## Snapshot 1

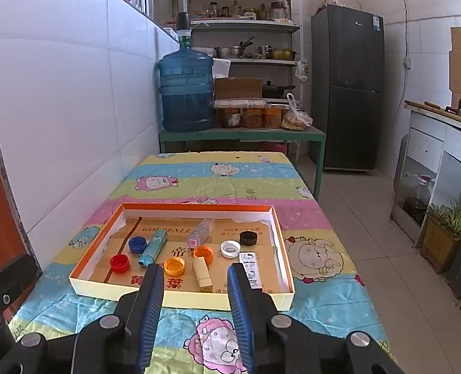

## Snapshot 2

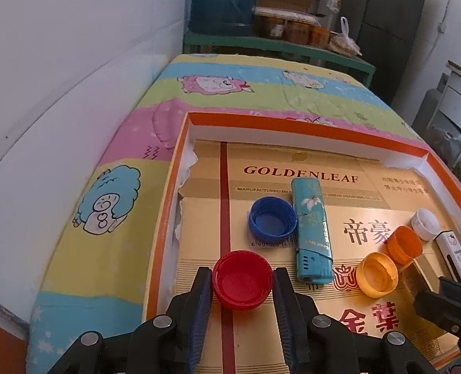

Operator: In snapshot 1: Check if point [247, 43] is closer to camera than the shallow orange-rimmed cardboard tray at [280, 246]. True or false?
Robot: false
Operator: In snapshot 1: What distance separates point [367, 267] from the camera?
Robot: 113 centimeters
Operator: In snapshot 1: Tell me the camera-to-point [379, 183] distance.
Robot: 209 centimeters
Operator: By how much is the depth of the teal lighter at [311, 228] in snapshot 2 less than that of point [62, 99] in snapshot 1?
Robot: 26 centimeters
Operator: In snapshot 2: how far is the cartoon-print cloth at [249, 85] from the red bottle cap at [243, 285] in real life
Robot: 36 centimeters
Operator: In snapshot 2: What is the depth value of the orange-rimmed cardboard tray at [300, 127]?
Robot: 24 centimeters
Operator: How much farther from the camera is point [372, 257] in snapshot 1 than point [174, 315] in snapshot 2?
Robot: 113 centimeters
